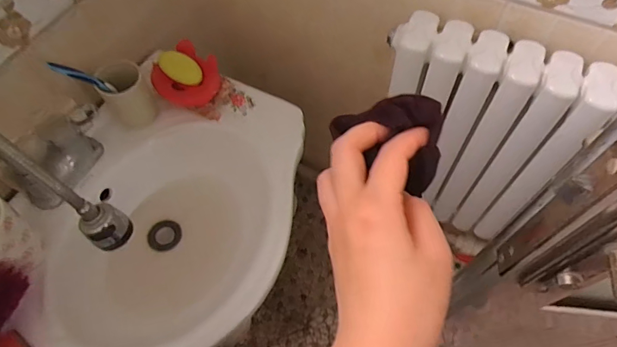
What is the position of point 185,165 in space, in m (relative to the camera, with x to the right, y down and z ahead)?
(-0.221, -0.015, 0.760)

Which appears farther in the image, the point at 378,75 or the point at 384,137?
the point at 378,75

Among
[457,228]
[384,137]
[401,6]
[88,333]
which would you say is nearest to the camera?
[384,137]

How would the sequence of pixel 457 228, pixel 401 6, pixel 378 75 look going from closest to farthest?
1. pixel 401 6
2. pixel 378 75
3. pixel 457 228

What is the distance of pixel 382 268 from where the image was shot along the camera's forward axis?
209 mm

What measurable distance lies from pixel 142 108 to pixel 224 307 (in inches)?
13.87

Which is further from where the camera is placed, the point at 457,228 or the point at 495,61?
the point at 457,228

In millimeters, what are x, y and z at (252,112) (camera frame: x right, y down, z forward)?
(-100, -110, 756)

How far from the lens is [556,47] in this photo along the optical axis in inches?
25.97

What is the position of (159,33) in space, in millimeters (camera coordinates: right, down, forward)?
(-289, -272, 823)

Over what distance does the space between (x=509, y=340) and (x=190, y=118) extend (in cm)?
107.7

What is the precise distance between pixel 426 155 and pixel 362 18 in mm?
631

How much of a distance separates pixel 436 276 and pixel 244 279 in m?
0.51

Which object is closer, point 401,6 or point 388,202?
point 388,202

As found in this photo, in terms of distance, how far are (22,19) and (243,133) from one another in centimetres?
34.6

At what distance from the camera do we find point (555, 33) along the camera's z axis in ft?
2.13

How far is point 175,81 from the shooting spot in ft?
2.36

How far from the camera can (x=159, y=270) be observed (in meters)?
0.70

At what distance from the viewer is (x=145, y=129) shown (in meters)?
0.72

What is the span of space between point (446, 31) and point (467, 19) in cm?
4.8

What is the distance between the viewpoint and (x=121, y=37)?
747 millimetres

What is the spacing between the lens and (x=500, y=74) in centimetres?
64.8

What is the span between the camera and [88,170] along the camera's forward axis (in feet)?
2.19
